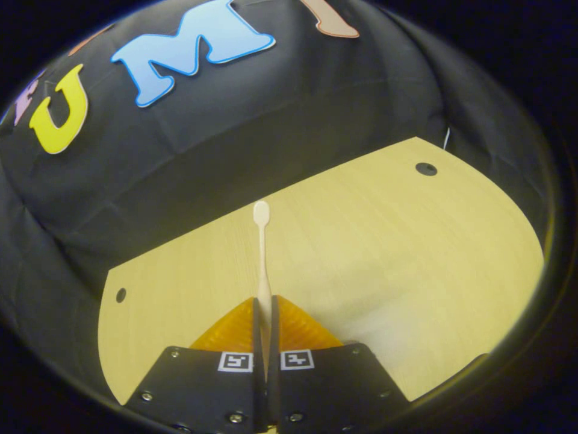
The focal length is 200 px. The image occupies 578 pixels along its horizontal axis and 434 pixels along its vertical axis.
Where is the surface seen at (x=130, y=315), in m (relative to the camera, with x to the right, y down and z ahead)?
(-0.379, 0.279, 0.293)

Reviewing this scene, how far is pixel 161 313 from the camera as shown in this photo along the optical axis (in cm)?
29.2

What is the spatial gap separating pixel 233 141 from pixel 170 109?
0.180 m

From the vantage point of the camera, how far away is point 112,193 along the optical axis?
0.373 m

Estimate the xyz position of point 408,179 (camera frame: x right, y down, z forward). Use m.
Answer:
(0.283, -0.100, 0.383)

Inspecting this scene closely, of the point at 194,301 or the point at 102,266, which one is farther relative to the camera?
the point at 102,266

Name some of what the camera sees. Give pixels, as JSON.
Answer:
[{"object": "toothbrush", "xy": [261, 254]}]

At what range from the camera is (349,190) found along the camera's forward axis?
41.8 cm

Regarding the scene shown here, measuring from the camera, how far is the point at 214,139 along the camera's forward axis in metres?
0.385

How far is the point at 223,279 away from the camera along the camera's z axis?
332mm

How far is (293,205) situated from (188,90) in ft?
1.281

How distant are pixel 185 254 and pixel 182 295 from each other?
12.5 cm

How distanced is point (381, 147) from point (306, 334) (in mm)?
628

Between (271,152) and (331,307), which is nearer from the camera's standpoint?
(331,307)

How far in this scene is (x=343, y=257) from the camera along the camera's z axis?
304 millimetres

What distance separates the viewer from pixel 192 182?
0.436m

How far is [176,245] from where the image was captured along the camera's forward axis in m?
0.449

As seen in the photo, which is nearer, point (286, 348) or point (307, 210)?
point (286, 348)
